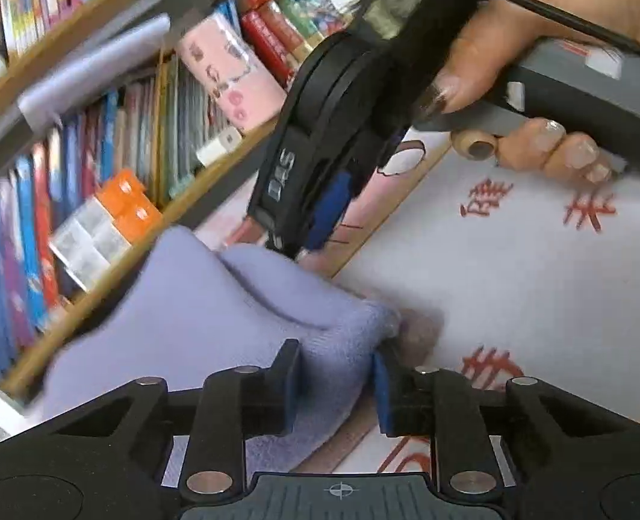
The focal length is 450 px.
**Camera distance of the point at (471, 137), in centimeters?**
Somewhere near 16.3 centimeters.

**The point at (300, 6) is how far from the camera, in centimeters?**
Its depth is about 62.5 centimeters.

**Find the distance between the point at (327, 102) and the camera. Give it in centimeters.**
13.2 centimeters or so.

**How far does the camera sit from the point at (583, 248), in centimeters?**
I'd estimate 15.5 centimeters.

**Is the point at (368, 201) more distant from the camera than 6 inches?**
Yes.

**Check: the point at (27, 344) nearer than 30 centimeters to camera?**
No.

